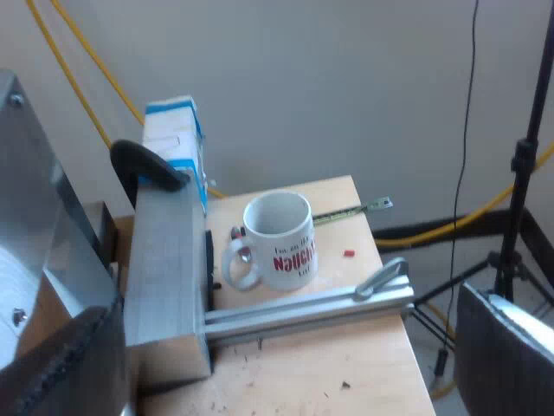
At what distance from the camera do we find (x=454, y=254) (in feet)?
5.542

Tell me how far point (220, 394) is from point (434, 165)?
108.2cm

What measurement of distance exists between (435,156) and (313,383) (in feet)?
3.370

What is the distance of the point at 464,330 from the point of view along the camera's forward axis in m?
0.102

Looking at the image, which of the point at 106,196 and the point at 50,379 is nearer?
the point at 50,379

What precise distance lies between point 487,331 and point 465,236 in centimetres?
172.1

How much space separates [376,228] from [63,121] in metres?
0.914

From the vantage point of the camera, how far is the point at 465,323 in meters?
0.102

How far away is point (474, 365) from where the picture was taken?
9.8 centimetres

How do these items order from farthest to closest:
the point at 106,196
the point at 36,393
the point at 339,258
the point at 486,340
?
the point at 106,196, the point at 339,258, the point at 486,340, the point at 36,393

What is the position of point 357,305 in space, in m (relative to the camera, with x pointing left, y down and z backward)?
(-0.081, 0.099, -0.595)

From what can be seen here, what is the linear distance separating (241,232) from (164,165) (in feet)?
0.450

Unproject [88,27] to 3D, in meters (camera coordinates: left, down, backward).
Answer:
(0.406, -0.394, -1.106)

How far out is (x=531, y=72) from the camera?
1298 millimetres

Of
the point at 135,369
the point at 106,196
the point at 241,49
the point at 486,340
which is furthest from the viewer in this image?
the point at 106,196

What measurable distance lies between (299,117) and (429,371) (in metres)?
0.728

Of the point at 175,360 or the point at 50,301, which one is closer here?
the point at 50,301

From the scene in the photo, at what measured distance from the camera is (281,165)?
4.618ft

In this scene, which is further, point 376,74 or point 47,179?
point 376,74

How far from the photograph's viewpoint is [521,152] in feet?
2.888

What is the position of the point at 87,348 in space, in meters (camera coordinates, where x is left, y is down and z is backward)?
(0.031, 0.021, -0.084)

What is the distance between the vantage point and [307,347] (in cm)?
59.6

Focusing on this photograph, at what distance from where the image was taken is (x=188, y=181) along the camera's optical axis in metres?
0.726
